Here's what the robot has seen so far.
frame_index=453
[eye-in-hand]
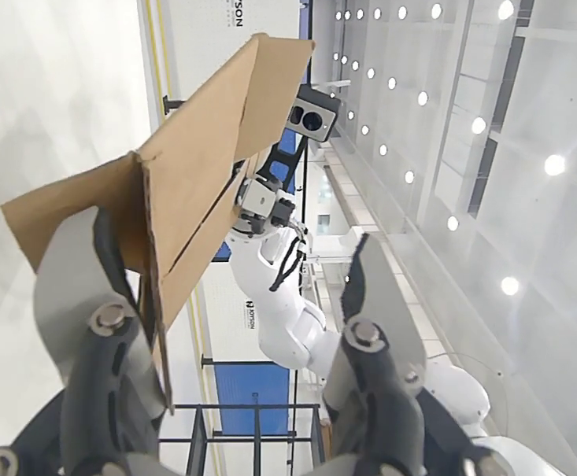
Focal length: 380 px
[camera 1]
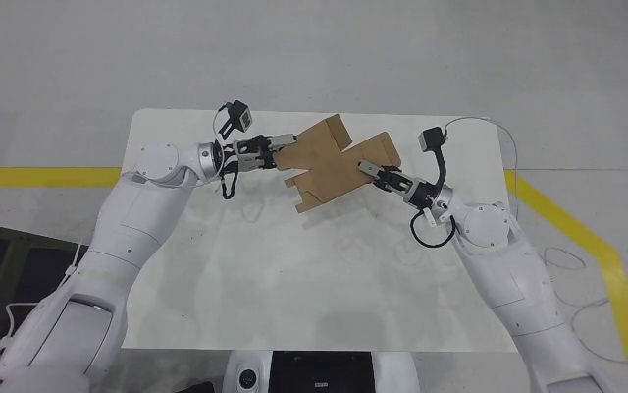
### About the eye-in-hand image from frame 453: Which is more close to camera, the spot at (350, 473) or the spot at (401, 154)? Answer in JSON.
{"answer": "spot at (350, 473)"}

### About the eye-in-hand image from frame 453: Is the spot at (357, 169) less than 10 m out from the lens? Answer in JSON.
{"answer": true}

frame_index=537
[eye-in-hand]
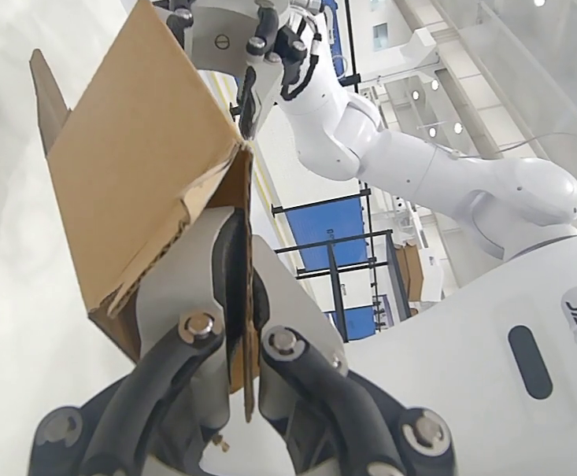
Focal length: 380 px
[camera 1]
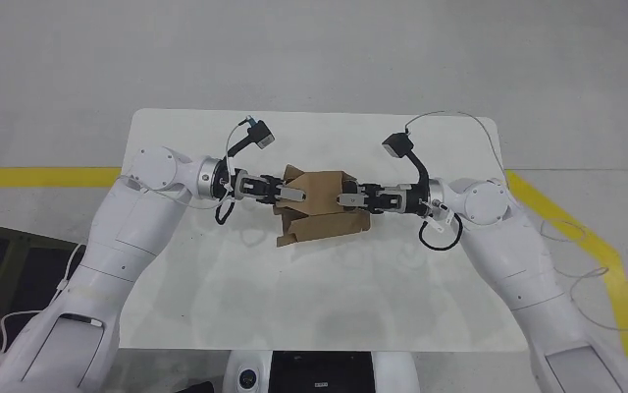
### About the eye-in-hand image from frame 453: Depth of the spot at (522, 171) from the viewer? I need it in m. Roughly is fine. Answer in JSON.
{"answer_m": 4.0}

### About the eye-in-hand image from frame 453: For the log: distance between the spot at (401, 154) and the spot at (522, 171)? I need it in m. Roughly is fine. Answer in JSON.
{"answer_m": 2.5}

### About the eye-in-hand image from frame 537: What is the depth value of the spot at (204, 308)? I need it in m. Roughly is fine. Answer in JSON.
{"answer_m": 0.1}

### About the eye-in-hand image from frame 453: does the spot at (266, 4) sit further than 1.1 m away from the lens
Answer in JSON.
{"answer": true}

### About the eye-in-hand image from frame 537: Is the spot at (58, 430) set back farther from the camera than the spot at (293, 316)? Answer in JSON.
{"answer": false}

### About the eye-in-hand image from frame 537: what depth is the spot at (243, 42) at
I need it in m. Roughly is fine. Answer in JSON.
{"answer_m": 0.2}

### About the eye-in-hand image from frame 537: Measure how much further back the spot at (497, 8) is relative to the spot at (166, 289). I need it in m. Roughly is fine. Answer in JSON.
{"answer_m": 4.9}

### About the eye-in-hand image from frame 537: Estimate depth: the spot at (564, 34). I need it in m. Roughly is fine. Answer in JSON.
{"answer_m": 4.2}

